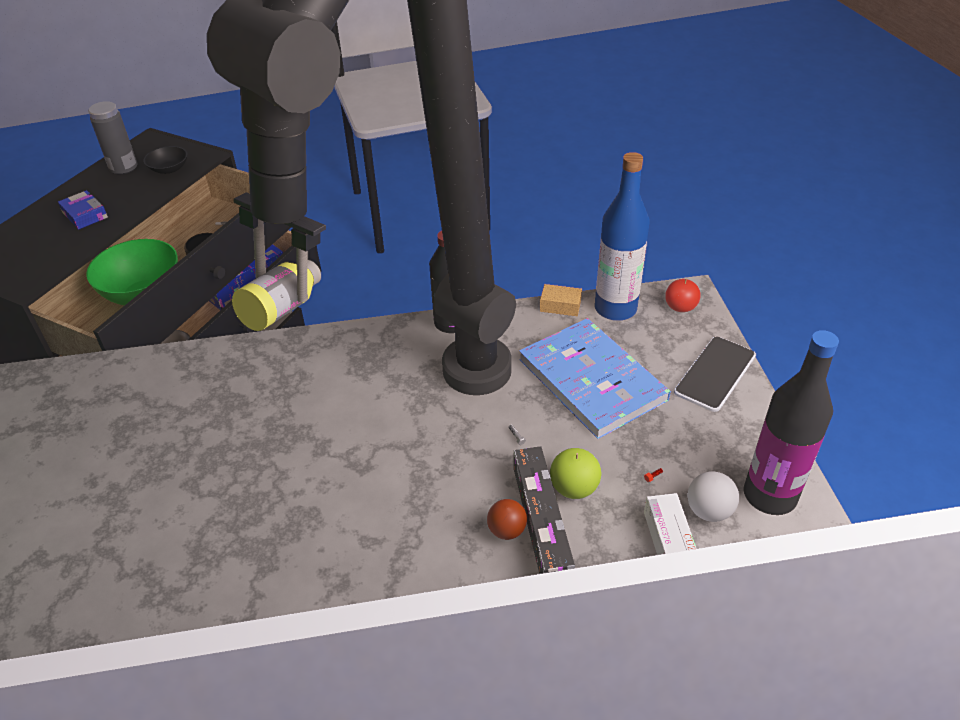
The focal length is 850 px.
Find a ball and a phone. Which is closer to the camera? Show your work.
Ball: at (713, 496), depth ≈ 114.1 cm
Phone: at (714, 374), depth ≈ 137.8 cm
Comparison: 114.1 < 137.8
Closer to the camera: ball
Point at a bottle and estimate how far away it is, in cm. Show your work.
Position in the image: (623, 246)
Opposite edges: (601, 233), (646, 239)
Size in the image = √((646 - 601)² + (239 - 233)²) = 45 px
Real size ≈ 7.2 cm
Distance from the camera = focal length · real size / size in the image = 850 · 7.2 / 45 = 136.0 cm
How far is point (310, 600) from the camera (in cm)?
111.2
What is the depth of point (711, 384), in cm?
136.3
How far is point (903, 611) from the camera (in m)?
0.714
